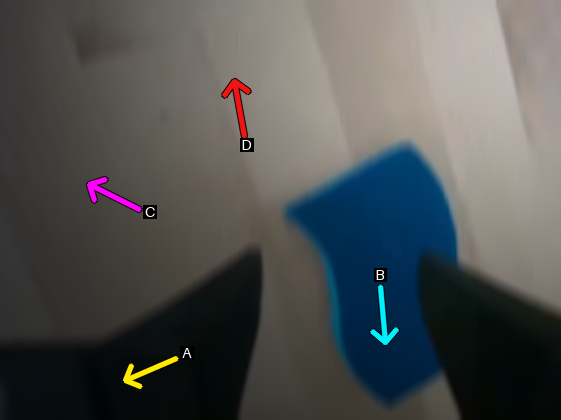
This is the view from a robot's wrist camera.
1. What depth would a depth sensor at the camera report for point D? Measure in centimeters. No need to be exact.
16 centimeters
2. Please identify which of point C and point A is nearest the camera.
point A
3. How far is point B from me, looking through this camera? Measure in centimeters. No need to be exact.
17 centimeters
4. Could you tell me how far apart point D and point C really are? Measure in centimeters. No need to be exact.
7 centimeters
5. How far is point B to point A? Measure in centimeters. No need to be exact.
15 centimeters
